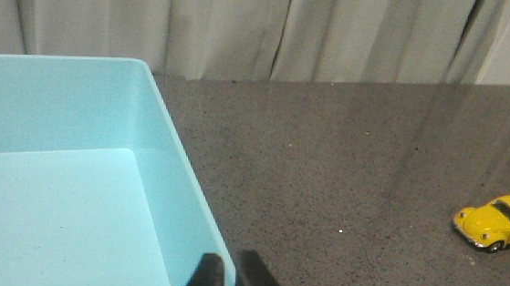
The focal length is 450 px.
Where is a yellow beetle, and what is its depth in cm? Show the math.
Position in the image: (490, 226)
Edge pixels: (485, 205), (499, 248)
Size in pixels = √((499 − 485)² + (248 − 205)²) = 45 px
Physical size ≈ 4.6 cm
Distance from the camera = focal length × physical size ÷ size in pixels = 450 × 4.6 ÷ 45 = 46.0 cm
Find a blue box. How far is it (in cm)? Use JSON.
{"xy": [75, 221], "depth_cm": 38.7}
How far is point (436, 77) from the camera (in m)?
0.820
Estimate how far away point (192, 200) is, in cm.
28.7
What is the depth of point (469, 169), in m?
0.582
